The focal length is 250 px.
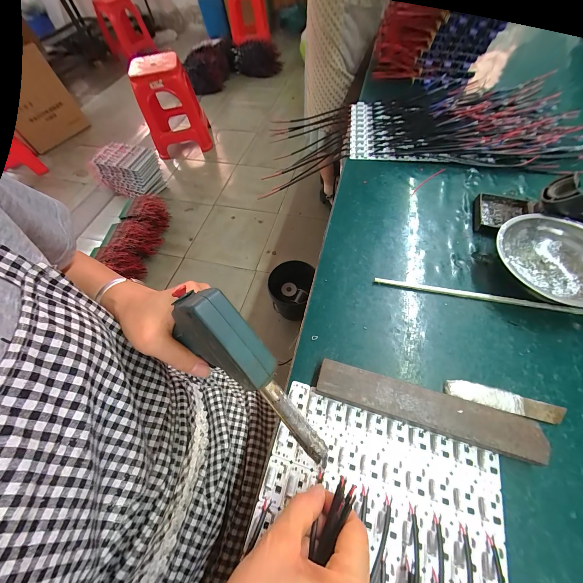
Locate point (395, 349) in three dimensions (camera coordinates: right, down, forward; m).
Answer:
(0.116, 0.065, 0.276)

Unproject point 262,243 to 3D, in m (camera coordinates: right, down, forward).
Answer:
(-0.149, -0.244, 1.249)

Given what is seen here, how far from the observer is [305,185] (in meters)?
1.34

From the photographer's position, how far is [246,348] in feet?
0.60

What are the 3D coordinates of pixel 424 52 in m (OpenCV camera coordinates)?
(0.277, -0.497, 0.513)

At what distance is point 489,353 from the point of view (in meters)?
0.27

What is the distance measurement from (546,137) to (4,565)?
0.73m

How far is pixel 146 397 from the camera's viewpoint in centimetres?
24.8

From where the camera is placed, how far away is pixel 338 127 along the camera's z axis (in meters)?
0.51

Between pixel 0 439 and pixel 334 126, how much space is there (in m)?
0.62

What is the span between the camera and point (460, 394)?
0.24 metres

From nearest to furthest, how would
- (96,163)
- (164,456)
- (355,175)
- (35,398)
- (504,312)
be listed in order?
(35,398) < (164,456) < (504,312) < (355,175) < (96,163)

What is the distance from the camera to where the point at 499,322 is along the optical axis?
0.933ft

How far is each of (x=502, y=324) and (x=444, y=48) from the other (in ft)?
1.94

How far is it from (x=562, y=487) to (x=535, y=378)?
91mm

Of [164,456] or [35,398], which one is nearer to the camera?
[35,398]

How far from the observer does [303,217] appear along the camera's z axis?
4.183 feet

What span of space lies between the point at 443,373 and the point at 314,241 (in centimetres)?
94.1

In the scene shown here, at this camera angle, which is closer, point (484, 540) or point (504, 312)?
point (484, 540)

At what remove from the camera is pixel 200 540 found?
262 millimetres

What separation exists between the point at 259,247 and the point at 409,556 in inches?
45.90

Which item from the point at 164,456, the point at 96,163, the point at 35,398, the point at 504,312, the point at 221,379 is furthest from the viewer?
the point at 96,163

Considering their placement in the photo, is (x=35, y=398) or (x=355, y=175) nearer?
(x=35, y=398)
